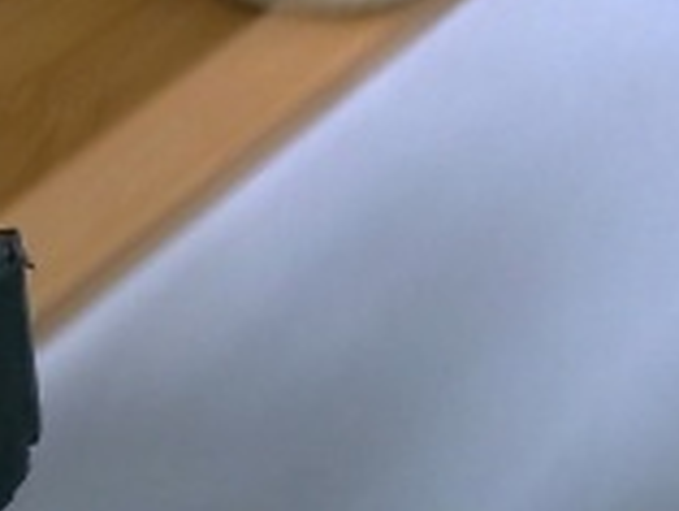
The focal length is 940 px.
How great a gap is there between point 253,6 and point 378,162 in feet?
0.140

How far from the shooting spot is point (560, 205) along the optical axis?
16.7 centimetres

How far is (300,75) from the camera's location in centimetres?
17.5

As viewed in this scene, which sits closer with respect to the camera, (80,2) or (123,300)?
(123,300)

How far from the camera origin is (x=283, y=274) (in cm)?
16.3

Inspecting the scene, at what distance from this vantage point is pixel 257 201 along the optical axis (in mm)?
170

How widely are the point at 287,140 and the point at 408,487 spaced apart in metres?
0.067

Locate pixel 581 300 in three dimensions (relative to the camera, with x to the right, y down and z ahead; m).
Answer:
(0.041, 0.008, 0.158)

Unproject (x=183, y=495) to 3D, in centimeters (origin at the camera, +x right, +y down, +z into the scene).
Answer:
(-2.4, 3.6, 14.7)

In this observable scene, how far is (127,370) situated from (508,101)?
0.280ft

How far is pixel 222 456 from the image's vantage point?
15.0 cm

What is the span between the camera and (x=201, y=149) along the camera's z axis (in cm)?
16.7

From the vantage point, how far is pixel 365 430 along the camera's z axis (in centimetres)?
15.0

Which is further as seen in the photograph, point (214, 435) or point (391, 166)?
point (391, 166)

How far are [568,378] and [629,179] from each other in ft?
0.134

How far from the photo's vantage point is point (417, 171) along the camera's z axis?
0.564ft

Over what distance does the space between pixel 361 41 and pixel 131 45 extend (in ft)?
0.147

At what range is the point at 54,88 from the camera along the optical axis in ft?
0.587

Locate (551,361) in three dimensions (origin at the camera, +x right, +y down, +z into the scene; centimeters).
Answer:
(3.5, 1.7, 15.4)

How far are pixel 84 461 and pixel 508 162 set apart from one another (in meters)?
0.089
